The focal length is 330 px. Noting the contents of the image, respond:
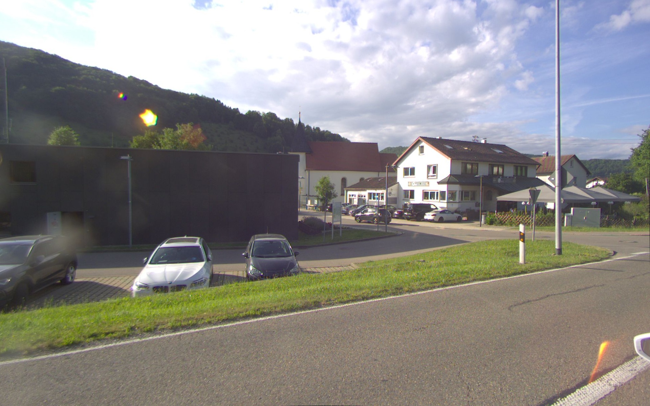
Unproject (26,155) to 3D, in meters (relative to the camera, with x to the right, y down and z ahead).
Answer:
(-16.92, -2.68, 18.72)

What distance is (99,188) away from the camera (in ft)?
64.7

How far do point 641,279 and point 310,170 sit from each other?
6540cm

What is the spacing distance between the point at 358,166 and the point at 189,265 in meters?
63.9

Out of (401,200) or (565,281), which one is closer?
(565,281)

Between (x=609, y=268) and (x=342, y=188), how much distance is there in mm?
63983

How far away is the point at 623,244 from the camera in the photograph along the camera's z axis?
1439 centimetres

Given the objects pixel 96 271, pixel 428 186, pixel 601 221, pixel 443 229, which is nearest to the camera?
pixel 96 271

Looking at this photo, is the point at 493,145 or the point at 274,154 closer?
the point at 274,154

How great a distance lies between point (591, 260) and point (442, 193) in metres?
32.2

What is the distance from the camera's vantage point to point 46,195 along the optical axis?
1913cm

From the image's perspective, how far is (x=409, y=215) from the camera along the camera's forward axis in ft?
129

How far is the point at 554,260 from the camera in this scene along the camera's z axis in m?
9.32

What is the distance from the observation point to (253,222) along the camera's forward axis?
22.2 m

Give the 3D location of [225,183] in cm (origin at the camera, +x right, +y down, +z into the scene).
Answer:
(-657, -139, 2158)

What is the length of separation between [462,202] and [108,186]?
36628 mm

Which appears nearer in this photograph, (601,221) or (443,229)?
(443,229)

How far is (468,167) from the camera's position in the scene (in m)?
43.4

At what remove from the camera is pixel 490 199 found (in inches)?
1633

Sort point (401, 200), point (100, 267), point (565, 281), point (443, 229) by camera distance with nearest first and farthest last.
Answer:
1. point (565, 281)
2. point (100, 267)
3. point (443, 229)
4. point (401, 200)

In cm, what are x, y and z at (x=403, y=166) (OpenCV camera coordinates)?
(1079, -531, 4769)

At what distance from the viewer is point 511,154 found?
4631 cm

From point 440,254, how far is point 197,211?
15.0m
